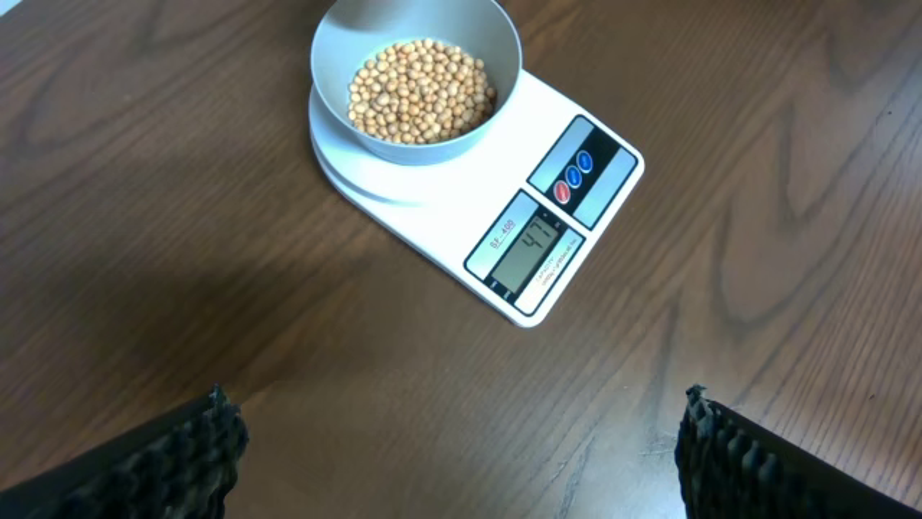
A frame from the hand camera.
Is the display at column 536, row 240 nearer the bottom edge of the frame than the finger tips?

no

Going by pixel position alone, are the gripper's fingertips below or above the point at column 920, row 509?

above

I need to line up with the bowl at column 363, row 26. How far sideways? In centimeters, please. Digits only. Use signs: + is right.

-6.3

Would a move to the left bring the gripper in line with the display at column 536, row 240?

no

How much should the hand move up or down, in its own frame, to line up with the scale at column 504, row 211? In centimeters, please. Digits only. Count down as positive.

3.5

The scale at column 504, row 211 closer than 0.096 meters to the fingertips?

no

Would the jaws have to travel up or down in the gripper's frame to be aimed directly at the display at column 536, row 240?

down

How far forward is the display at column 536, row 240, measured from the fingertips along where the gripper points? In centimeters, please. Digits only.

21.2

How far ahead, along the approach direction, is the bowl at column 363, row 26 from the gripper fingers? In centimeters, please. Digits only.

25.8

